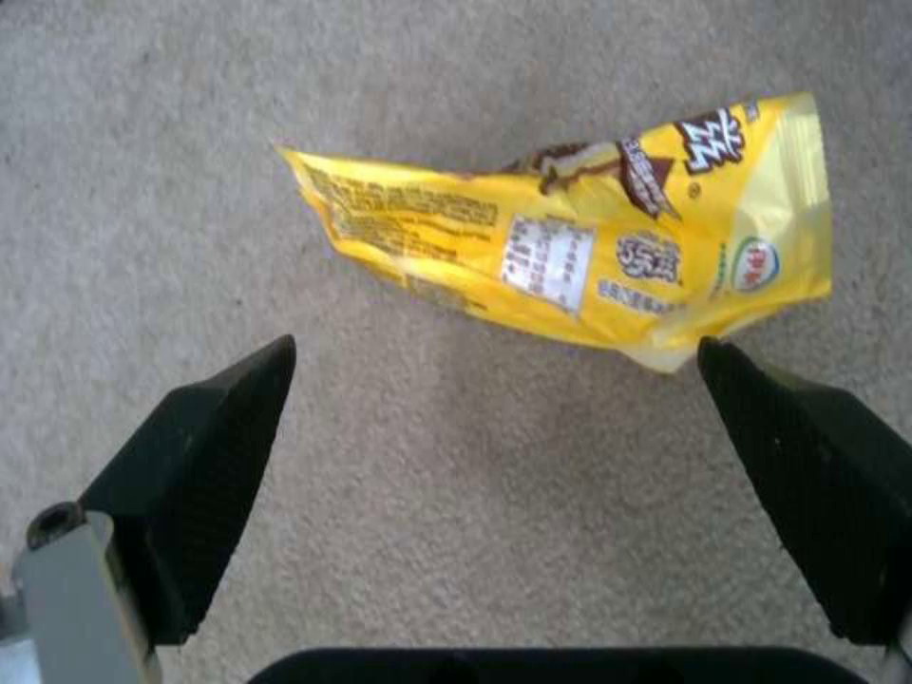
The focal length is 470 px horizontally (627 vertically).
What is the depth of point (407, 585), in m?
0.178
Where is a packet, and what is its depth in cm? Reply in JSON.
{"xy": [580, 251], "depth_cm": 17.5}
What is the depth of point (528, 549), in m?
0.170
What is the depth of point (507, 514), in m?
0.175
